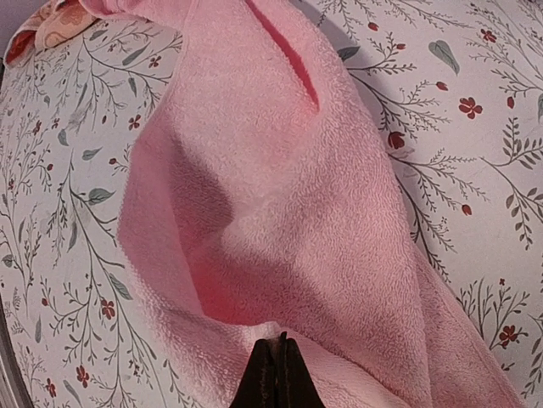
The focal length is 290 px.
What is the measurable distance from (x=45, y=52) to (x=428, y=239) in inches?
21.20

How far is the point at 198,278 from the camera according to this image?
15.8 cm

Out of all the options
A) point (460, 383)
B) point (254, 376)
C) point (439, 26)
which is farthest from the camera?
point (439, 26)

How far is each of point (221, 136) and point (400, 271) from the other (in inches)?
5.09

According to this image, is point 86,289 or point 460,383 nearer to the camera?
point 460,383

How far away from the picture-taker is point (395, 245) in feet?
0.431

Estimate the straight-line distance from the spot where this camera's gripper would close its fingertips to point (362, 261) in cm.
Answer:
6.5

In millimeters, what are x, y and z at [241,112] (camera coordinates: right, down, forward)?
(-19, -55, 173)

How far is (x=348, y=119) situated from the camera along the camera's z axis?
0.145 meters

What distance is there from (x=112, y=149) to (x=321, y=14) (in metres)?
0.202

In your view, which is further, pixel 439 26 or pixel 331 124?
pixel 439 26

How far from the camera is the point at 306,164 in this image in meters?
0.144

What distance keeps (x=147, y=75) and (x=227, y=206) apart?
0.153 m

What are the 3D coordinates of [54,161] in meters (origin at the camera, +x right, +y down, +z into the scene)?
(-0.219, -0.040, 0.232)

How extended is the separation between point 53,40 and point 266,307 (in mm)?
441

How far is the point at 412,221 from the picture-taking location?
146 mm

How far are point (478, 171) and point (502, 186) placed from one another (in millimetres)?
19

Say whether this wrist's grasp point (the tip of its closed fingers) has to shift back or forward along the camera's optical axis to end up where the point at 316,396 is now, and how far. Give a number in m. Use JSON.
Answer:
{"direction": "back", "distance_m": 0.034}

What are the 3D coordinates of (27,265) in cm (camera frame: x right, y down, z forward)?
(-24.7, 6.4, 21.3)

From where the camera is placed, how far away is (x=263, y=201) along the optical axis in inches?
6.19

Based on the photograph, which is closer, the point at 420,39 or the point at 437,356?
the point at 437,356

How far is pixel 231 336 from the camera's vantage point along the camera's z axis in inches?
4.30

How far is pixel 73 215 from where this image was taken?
0.207 metres

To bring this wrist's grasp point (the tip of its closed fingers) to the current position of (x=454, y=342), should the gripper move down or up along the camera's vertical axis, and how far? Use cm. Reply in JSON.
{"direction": "down", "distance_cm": 2.3}

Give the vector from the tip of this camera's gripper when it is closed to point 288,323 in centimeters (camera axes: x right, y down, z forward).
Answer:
(0.7, 1.2, 5.0)

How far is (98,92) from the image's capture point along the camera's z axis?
0.237 metres

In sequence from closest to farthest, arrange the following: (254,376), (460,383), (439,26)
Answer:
1. (254,376)
2. (460,383)
3. (439,26)
